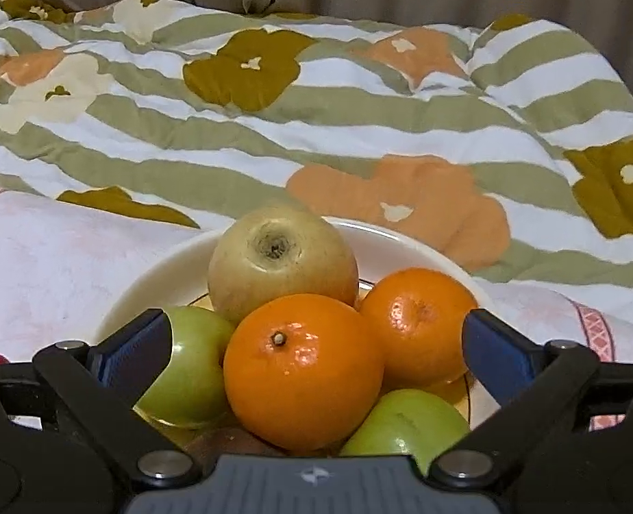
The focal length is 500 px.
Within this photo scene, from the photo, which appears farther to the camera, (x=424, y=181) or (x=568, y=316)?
(x=424, y=181)

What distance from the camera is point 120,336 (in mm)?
111

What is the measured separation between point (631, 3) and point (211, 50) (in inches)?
40.47

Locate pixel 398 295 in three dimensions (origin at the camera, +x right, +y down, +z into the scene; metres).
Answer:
(0.036, 0.018, 0.227)

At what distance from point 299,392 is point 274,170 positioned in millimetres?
537

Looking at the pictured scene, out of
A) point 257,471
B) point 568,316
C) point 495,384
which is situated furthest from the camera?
point 568,316

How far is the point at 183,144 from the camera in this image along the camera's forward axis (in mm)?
756

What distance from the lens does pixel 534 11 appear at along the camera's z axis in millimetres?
1084

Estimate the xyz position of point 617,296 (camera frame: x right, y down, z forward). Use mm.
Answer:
(320, 50, 479)

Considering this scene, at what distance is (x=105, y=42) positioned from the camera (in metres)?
1.029

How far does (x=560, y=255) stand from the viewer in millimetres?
554

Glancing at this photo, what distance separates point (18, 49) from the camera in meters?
1.068

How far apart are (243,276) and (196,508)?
0.580 ft

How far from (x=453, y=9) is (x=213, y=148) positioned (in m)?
0.784

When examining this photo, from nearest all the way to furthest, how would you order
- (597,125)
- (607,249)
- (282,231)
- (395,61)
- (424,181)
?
(282,231)
(607,249)
(424,181)
(597,125)
(395,61)

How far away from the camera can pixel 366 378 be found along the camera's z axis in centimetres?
18.1

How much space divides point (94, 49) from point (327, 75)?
572 millimetres

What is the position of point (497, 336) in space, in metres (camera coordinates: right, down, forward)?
(0.043, 0.020, 0.118)

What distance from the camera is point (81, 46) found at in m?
1.010

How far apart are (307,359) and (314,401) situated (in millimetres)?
15

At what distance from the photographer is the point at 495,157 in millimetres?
667

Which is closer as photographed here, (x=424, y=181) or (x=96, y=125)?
(x=424, y=181)
